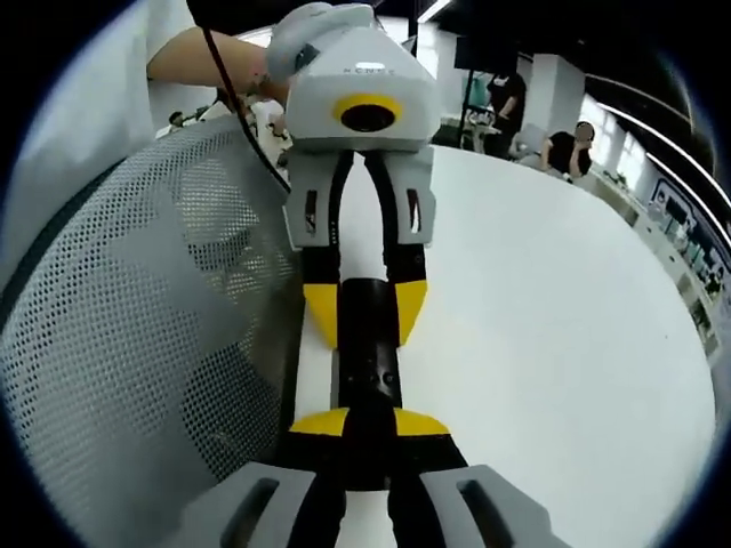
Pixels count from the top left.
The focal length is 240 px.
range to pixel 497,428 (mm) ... 129
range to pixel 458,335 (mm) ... 181
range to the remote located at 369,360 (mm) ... 149
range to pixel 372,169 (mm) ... 149
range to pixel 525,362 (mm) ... 162
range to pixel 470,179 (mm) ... 414
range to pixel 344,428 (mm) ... 85
